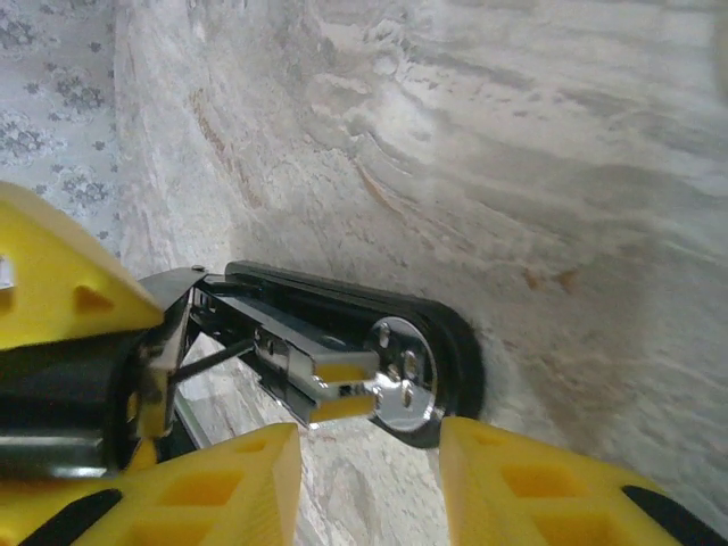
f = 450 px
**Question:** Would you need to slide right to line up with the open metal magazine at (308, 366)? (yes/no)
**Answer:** No

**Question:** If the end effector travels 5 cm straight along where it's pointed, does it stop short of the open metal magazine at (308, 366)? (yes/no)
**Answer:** No

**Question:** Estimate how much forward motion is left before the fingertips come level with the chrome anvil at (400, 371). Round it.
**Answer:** Roughly 0.02 m

